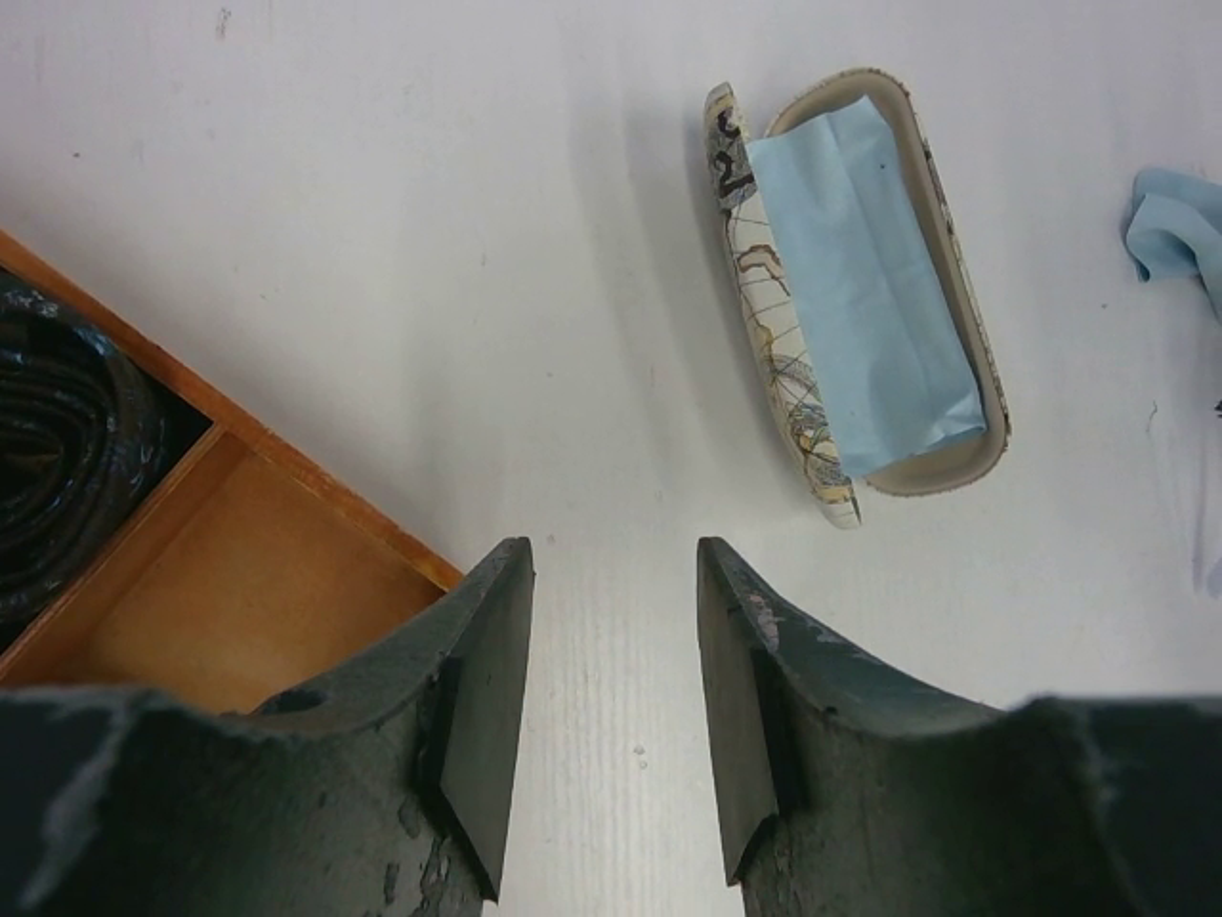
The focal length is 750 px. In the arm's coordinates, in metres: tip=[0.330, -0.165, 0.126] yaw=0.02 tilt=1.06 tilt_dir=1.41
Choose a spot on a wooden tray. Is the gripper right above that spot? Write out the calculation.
Wooden tray: pixel (252, 574)
Where the gripper would land: (511, 560)
Gap right in the image ~ -0.080 m
Gap up in the image ~ -0.004 m
Image right, in the arm's axes = (cos(yaw), sin(yaw)) = (cos(0.02), sin(0.02)) = (1.000, 0.020)
Image up, in the arm's axes = (-sin(yaw), cos(yaw)) = (-0.020, 1.000)
Move = gap right * image right + gap up * image up = -0.080 * (1.000, 0.020) + (-0.004) * (-0.020, 1.000) = (-0.080, -0.006) m
Target = tip + move = (0.330, -0.165) + (-0.080, -0.006) = (0.250, -0.171) m
Distance to move = sqrt((-0.080)**2 + (-0.006)**2) = 0.080 m
Lined up (within 0.02 m)? 0.080 >= 0.02, so no
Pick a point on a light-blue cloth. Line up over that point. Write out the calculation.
Light-blue cloth: pixel (892, 373)
Where the gripper would land: (511, 560)
Gap right in the image ~ 0.138 m
Gap up in the image ~ 0.069 m
Image right, in the arm's axes = (cos(yaw), sin(yaw)) = (cos(0.02), sin(0.02)) = (1.000, 0.020)
Image up, in the arm's axes = (-sin(yaw), cos(yaw)) = (-0.020, 1.000)
Move = gap right * image right + gap up * image up = 0.138 * (1.000, 0.020) + 0.069 * (-0.020, 1.000) = (0.137, 0.072) m
Target = tip + move = (0.330, -0.165) + (0.137, 0.072) = (0.467, -0.093) m
Distance to move = sqrt(0.137**2 + 0.072**2) = 0.155 m
Lined up to begin with (within 0.02 m)? 0.155 >= 0.02, so no
